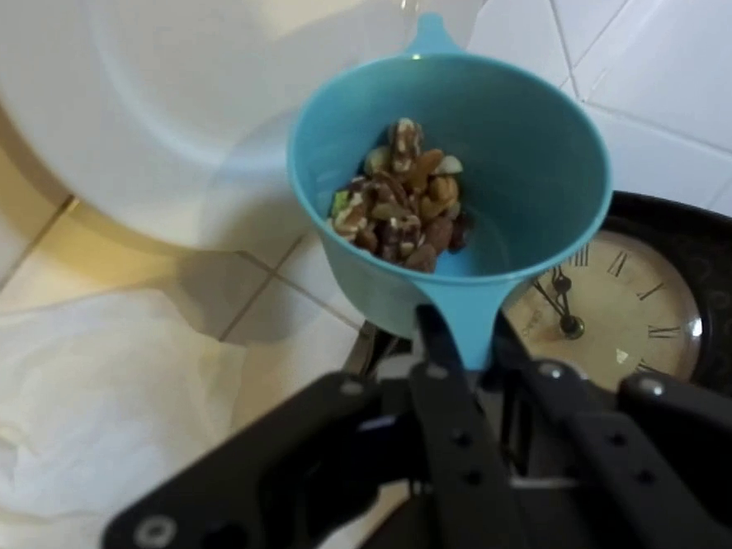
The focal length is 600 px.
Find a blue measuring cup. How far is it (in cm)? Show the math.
Location: (524, 157)
Opposite edges: (345, 295), (529, 72)
Span in the image = √((529 - 345)² + (295 - 72)²) = 289 px
Actual span ≈ 9.3 cm
Depth = focal length · actual span / span in the image = 600 · 9.3 / 289 = 19.3 cm
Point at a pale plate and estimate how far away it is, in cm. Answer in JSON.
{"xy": [153, 68], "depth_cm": 22.2}
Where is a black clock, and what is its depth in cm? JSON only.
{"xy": [722, 300], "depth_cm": 30.3}
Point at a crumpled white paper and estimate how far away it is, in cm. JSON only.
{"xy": [37, 424], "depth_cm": 23.8}
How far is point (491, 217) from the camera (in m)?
0.23
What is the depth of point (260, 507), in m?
0.09
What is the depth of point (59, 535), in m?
0.24
